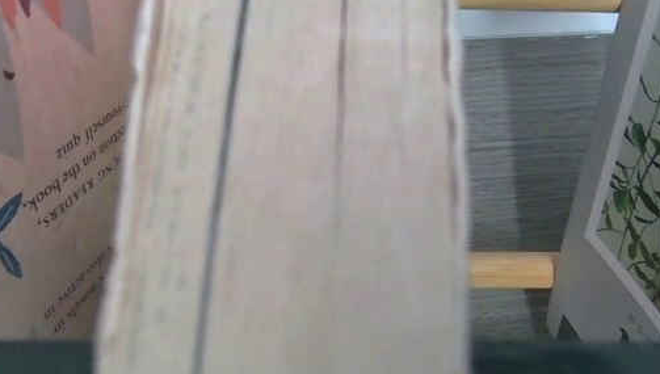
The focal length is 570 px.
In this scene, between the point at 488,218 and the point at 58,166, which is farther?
the point at 488,218

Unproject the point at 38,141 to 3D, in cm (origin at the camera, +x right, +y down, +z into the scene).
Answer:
(-4.5, -0.7, 8.5)

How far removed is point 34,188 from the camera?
0.283 ft

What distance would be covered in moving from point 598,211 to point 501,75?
0.399 ft

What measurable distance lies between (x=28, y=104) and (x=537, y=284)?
0.214 meters

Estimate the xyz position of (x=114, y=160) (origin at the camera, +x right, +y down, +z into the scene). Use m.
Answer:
(-0.041, -0.005, 0.105)

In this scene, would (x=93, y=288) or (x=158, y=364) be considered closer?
(x=158, y=364)

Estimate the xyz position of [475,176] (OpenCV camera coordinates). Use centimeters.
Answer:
(7.3, -0.5, 29.0)

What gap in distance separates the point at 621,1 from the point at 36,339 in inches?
7.15

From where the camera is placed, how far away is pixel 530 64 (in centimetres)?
30.4

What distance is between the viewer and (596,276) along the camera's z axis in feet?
0.678

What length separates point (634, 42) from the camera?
173mm

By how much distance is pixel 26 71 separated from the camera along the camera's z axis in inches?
3.16

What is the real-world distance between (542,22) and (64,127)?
28.1 centimetres

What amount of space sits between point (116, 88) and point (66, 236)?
2.8cm

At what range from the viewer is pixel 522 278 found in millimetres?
241

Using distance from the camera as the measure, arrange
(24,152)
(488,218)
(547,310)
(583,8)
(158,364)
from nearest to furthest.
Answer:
(158,364) < (24,152) < (583,8) < (547,310) < (488,218)

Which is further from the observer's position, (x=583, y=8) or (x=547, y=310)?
(x=547, y=310)

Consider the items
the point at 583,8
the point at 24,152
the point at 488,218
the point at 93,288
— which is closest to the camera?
the point at 24,152

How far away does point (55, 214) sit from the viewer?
0.303 feet

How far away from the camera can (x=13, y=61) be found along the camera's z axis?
7.8 centimetres

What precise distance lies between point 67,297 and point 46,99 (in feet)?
0.118

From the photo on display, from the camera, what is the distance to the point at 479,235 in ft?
0.931
